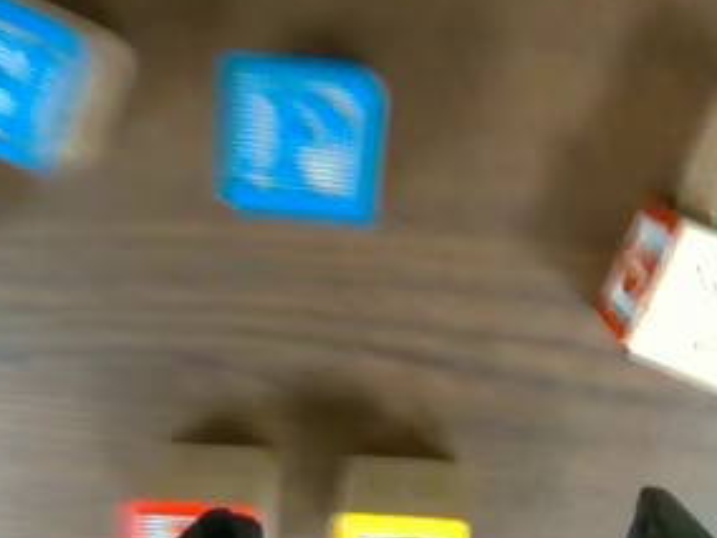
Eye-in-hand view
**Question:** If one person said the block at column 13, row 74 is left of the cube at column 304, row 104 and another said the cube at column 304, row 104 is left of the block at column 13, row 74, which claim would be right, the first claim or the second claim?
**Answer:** the first claim

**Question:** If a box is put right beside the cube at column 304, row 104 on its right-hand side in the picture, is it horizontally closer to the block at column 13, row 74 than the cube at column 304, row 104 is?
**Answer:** no

